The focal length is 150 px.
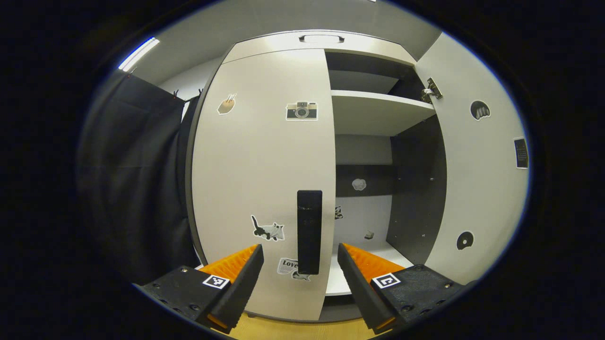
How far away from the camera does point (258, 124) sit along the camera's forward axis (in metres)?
0.240

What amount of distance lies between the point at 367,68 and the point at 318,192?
0.419 meters

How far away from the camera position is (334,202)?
0.728 ft

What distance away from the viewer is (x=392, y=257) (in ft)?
1.187

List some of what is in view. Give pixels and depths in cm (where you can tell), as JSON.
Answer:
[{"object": "cabinet", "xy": [321, 42]}, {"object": "metal hinge", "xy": [431, 89]}, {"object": "cat", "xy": [268, 229], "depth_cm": 22.8}]

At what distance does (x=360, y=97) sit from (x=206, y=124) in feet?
1.032

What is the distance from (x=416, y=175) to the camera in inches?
13.80

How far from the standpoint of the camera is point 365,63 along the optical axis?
28.4 cm

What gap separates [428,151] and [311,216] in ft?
1.155

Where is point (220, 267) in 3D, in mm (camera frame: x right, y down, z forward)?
(-62, 84, 82)

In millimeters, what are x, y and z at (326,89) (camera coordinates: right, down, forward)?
(45, -169, 235)

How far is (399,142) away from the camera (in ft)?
1.442

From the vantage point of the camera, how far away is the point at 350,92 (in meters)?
0.245

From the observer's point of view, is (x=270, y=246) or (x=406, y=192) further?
(x=406, y=192)

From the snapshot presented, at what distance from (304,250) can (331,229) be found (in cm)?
5.8

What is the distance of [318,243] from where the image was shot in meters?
0.180

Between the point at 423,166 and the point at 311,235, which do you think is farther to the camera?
the point at 423,166

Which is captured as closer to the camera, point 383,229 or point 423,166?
point 423,166
